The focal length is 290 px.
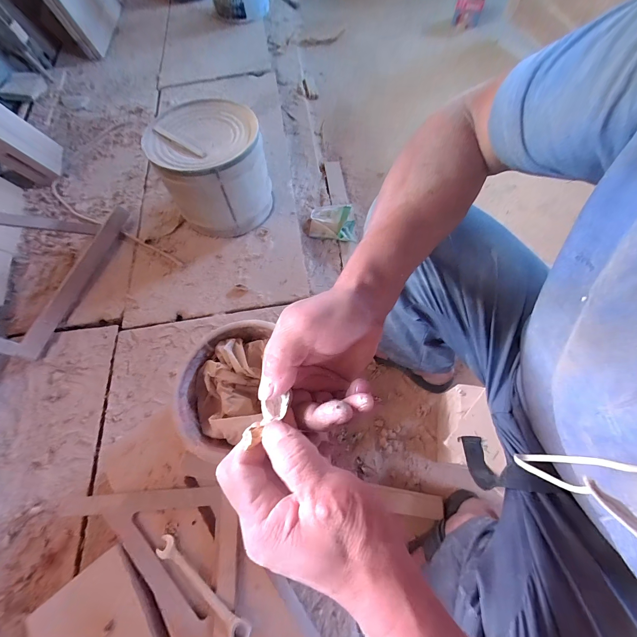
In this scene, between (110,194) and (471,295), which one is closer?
(471,295)

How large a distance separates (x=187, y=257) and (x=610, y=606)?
92.8 cm

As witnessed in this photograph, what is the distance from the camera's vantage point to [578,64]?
7.98 inches

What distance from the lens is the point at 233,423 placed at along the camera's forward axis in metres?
0.447

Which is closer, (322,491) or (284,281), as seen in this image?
(322,491)

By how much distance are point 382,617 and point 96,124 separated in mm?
1507

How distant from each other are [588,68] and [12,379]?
106.0 centimetres

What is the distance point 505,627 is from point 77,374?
0.852 meters

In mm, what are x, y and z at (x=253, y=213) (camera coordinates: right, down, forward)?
(-180, -294, 800)

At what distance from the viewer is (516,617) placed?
0.254 metres

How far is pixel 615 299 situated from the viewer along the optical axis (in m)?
0.212

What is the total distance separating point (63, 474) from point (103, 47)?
1.690 m

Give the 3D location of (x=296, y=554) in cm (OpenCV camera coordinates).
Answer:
(-1.2, 12.7, 15.4)

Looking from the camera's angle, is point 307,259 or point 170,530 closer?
point 170,530

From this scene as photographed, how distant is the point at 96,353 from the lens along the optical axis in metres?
0.693

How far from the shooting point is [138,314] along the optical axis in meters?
0.736

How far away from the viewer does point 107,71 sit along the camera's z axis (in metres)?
1.194

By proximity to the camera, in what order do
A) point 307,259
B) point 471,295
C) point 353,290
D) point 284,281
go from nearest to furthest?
point 353,290
point 471,295
point 284,281
point 307,259

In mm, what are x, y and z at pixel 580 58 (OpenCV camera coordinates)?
(184, -183, 201)

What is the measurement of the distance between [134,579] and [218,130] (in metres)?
0.898

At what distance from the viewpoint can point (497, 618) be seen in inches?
10.32

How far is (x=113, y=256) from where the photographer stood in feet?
2.656

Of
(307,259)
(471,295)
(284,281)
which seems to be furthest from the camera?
(307,259)
